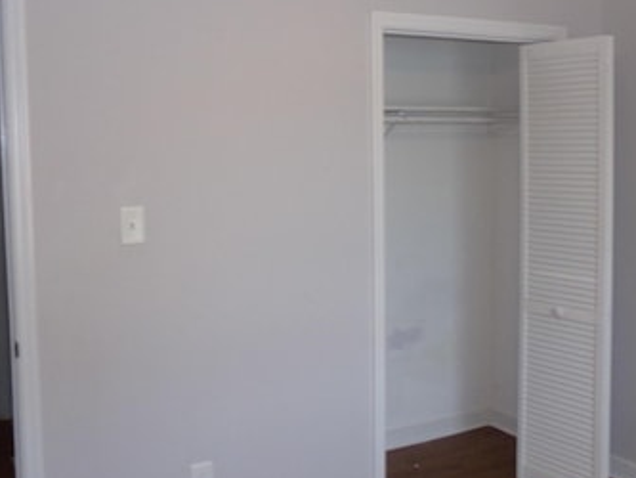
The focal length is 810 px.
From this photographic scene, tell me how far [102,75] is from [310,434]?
1540 millimetres

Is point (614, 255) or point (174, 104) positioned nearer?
point (174, 104)

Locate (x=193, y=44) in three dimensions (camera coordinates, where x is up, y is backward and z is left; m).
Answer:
(0.67, -2.77, 0.43)

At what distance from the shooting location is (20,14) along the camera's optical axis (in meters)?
2.49

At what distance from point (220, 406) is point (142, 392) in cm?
30

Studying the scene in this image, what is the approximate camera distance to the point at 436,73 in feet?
13.4

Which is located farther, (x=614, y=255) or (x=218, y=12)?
(x=614, y=255)

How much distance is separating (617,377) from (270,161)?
1.97 metres

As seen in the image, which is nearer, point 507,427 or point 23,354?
point 23,354

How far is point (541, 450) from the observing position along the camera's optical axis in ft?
11.8

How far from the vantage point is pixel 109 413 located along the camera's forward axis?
9.09 feet

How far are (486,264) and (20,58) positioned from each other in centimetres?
270

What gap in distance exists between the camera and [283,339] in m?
3.05

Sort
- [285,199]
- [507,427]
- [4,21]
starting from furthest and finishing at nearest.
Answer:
[507,427], [285,199], [4,21]

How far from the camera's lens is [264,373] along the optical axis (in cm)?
303

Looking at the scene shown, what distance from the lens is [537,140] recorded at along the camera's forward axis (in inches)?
136

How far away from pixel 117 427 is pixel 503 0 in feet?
7.53

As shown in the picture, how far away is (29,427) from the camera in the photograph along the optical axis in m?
2.64

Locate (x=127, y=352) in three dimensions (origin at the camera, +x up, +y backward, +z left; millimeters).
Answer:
(-380, -2772, 642)

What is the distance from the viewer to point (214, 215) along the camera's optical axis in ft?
9.43

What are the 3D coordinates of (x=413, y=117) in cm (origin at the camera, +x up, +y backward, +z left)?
(59, -392, -47)

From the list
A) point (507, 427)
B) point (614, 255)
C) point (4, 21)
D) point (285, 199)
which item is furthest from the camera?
point (507, 427)

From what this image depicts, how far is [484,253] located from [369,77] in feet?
5.22
